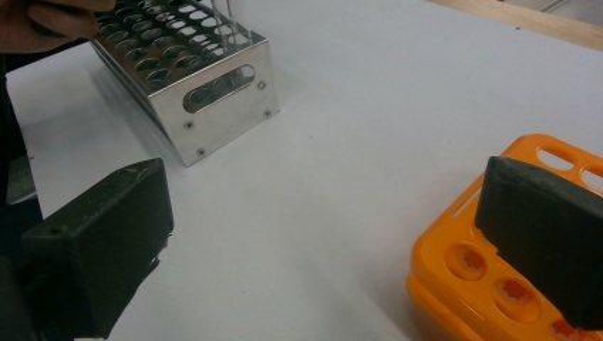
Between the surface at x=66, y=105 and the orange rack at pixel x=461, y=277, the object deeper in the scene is the surface at x=66, y=105.
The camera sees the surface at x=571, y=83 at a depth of 282 millimetres.
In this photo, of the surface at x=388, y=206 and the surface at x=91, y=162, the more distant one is the surface at x=91, y=162.
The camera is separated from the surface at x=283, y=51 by 369 millimetres.
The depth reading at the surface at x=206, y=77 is 227 millimetres.
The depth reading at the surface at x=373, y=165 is 244 millimetres.
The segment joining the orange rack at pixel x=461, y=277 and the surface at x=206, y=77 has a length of 203 millimetres.
